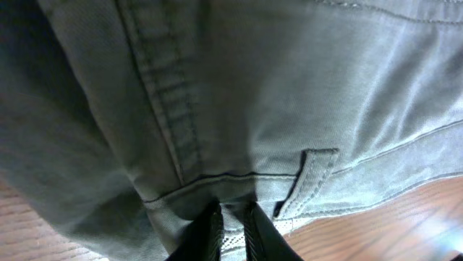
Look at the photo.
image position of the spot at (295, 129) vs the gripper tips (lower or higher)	higher
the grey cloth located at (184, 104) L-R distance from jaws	left: 0.016 meters
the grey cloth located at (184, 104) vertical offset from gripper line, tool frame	up: 0.045 meters
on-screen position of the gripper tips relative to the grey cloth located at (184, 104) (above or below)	below
